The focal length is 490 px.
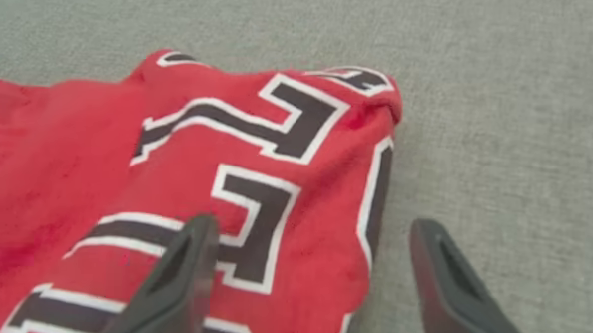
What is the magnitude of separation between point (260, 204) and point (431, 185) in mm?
67

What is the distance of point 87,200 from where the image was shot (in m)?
0.129

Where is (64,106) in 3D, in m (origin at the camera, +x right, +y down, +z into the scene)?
(-0.070, -0.018, 0.152)

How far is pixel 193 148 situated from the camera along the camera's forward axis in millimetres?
112

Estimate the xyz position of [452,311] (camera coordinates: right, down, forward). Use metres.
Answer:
(0.026, 0.024, 0.078)

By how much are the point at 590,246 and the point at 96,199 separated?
13.4 centimetres

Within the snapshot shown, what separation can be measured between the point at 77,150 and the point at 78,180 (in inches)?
0.40

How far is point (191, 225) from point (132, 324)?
0.025 m

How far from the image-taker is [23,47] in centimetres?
25.3

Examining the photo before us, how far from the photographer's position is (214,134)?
11.4 centimetres

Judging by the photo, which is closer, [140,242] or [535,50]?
[140,242]

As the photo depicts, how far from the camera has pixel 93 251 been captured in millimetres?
101

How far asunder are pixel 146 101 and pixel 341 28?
109mm

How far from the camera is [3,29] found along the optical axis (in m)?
0.271

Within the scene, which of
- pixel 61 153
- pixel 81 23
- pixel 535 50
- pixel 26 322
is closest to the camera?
pixel 26 322

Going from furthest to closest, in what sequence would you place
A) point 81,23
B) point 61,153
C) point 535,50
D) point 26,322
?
point 81,23
point 535,50
point 61,153
point 26,322

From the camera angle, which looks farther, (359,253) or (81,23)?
(81,23)

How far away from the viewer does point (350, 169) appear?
123 millimetres

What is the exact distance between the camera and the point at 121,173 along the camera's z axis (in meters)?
0.133

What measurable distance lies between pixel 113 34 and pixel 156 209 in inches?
6.69

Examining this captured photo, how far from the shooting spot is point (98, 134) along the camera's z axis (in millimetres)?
142

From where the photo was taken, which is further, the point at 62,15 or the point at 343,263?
the point at 62,15

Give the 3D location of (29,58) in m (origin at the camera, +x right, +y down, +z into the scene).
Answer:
(-0.128, -0.052, 0.243)
